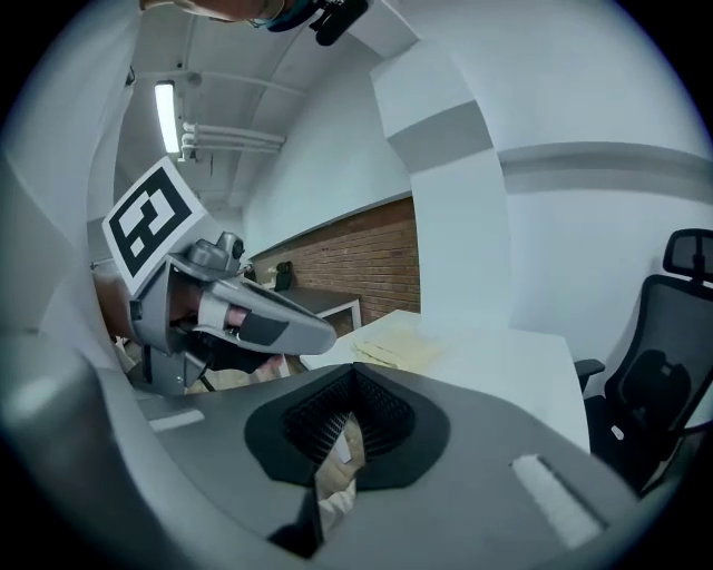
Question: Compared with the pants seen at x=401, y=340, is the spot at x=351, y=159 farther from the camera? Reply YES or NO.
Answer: YES

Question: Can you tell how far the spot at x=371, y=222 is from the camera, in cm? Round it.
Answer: about 123 centimetres

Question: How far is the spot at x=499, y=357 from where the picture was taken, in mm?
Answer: about 419 millimetres

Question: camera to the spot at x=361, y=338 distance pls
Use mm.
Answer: about 712 millimetres

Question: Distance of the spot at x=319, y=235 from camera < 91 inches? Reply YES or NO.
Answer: YES

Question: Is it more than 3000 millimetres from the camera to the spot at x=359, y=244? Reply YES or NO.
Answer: NO

